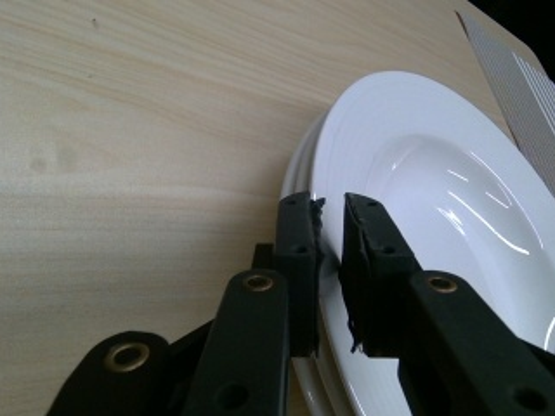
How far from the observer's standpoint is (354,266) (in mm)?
88

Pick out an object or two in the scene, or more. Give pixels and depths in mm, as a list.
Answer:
- top plate (450, 200): 215 mm

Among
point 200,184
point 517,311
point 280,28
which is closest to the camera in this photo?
point 200,184

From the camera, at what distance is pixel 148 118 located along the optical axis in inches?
6.26

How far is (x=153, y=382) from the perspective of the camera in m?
0.054

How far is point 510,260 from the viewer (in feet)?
0.705

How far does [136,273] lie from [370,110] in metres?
0.118

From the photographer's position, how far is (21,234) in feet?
0.386

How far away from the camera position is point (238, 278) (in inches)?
2.94

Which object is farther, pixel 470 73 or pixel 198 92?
pixel 470 73

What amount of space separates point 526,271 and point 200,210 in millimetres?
190

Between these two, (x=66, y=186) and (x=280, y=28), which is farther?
(x=280, y=28)

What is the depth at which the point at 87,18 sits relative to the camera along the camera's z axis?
0.535 feet

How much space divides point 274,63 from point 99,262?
0.497ft

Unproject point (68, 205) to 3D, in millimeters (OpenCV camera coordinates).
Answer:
(-69, -1, 128)

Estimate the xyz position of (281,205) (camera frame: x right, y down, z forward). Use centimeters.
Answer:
(0.1, -0.1, 10.1)

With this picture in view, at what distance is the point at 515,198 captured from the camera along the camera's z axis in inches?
8.49

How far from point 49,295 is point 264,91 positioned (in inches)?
5.58
